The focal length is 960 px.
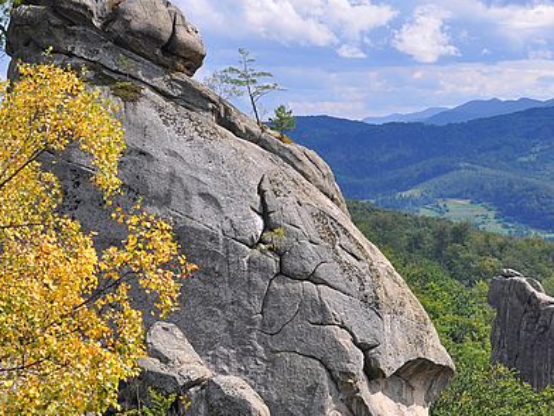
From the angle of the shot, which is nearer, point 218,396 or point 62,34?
point 218,396

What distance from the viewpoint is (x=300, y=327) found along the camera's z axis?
38.3 meters

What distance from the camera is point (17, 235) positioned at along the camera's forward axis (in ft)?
53.2

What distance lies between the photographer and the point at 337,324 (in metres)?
39.0

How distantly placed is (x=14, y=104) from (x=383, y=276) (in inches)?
1065

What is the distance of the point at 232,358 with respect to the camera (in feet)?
122

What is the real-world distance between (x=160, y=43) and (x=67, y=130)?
85.2ft

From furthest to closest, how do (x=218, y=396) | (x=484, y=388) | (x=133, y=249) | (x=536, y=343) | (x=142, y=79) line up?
1. (x=536, y=343)
2. (x=484, y=388)
3. (x=142, y=79)
4. (x=218, y=396)
5. (x=133, y=249)

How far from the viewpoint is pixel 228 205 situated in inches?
1552

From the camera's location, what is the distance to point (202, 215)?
3863cm

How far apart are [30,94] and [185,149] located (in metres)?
23.0

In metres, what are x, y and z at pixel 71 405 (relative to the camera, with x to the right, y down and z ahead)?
(-2.92, 2.80, 13.26)

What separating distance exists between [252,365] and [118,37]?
15.7m

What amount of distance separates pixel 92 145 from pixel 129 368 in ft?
16.9

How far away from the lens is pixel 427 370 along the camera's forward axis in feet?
141

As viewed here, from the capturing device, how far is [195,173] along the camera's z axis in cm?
3951

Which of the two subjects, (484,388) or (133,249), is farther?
(484,388)

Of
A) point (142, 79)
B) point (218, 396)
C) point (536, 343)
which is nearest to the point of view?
point (218, 396)

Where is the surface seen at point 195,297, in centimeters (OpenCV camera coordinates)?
(-322, 355, 3757)

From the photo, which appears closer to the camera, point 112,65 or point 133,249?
point 133,249

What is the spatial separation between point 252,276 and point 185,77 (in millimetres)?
10232

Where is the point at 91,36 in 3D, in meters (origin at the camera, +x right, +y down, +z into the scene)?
(-8.20, -7.53, 42.32)

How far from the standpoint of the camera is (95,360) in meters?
13.7
